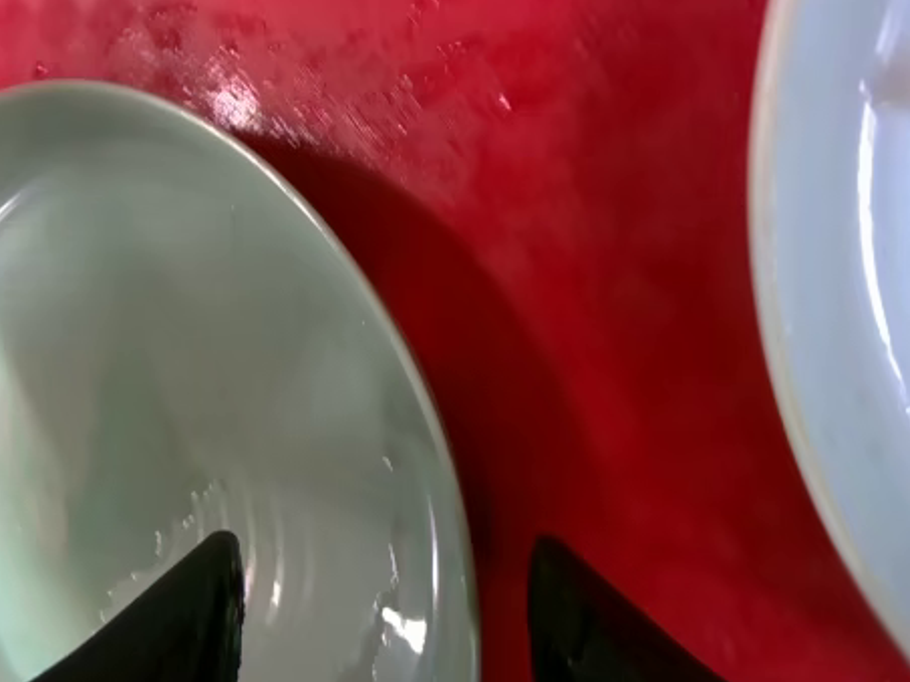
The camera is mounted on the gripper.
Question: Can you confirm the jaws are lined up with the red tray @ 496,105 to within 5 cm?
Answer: no

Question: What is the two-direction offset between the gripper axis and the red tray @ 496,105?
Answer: right 1.9 cm, then up 5.9 cm

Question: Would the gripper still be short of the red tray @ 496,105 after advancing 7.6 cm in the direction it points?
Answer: no

